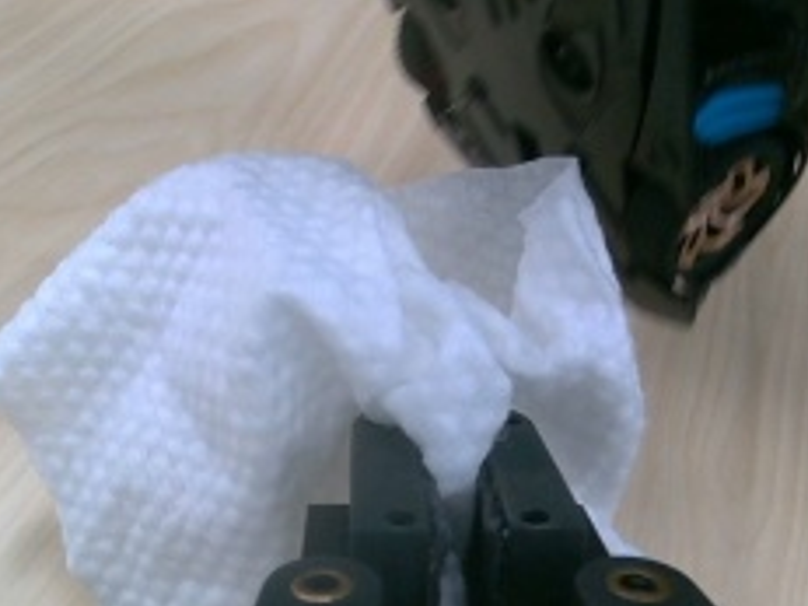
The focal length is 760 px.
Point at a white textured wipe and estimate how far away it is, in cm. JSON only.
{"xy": [288, 299], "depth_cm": 8.9}
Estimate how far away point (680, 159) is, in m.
0.089
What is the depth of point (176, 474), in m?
0.100
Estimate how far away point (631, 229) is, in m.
0.107
